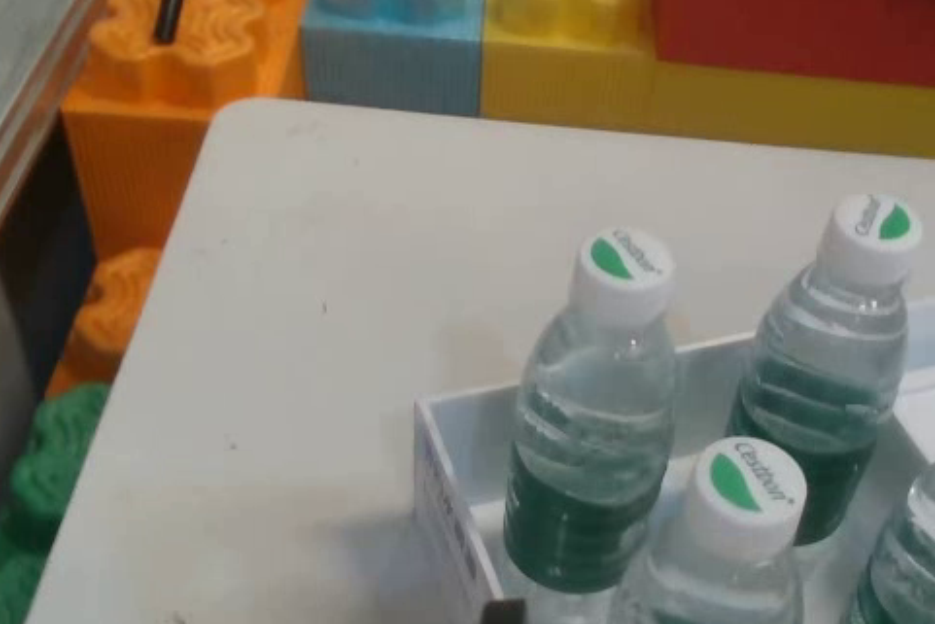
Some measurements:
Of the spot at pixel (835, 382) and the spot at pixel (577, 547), the spot at pixel (835, 382) is higher.
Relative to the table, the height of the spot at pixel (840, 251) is 0.179 m.
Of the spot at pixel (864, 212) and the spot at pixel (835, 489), the spot at pixel (835, 489) is lower.
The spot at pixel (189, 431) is 0.000 m above the table.
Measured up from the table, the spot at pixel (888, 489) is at 0.046 m.
